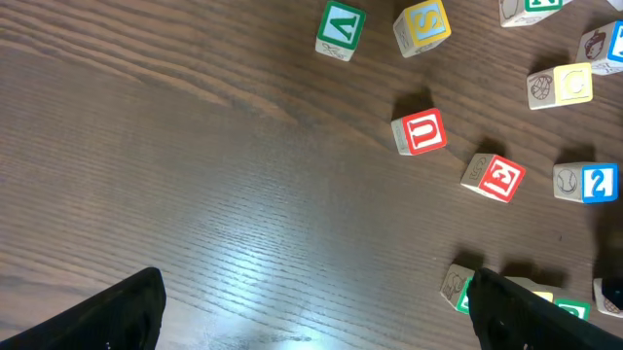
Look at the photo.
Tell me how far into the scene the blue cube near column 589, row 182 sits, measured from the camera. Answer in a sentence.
Seen from the camera, the blue cube near column 589, row 182 lies at a depth of 0.249 m.

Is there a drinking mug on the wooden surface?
No, there is no drinking mug on it.

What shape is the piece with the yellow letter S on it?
A cube

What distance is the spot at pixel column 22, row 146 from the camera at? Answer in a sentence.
The depth of the spot at pixel column 22, row 146 is 0.261 m.

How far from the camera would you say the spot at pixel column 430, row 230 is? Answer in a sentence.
Looking through the camera, the spot at pixel column 430, row 230 is about 0.279 m away.

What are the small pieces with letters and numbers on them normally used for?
Children's play and learning

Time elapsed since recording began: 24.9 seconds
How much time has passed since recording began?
24.9 seconds

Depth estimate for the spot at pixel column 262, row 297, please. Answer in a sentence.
The spot at pixel column 262, row 297 is at a depth of 0.279 m.

